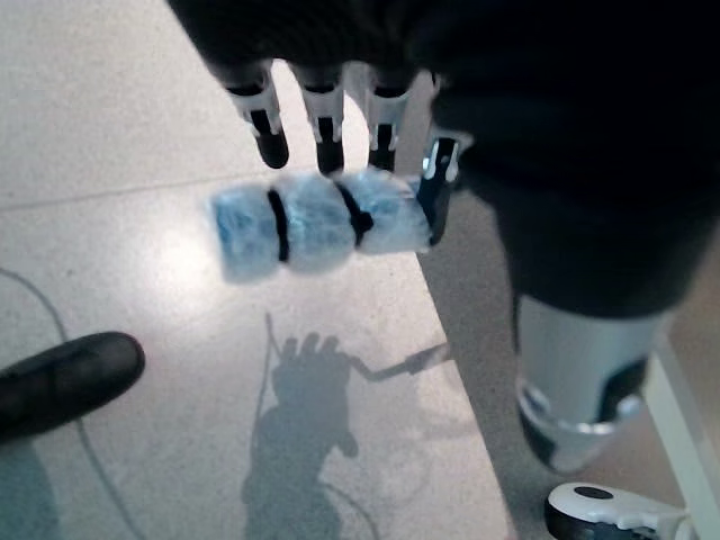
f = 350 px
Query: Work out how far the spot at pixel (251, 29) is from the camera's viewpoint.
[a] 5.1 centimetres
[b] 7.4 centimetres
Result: [b]
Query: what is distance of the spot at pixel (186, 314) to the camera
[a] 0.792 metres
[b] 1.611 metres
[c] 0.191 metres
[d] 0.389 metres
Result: [d]
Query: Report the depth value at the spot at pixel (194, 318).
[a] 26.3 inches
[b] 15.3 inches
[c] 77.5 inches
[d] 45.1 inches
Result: [b]
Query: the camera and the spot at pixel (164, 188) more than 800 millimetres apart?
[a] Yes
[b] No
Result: [b]
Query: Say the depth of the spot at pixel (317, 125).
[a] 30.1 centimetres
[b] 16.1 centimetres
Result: [b]
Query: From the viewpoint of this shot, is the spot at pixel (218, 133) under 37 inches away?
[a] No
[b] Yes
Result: [b]
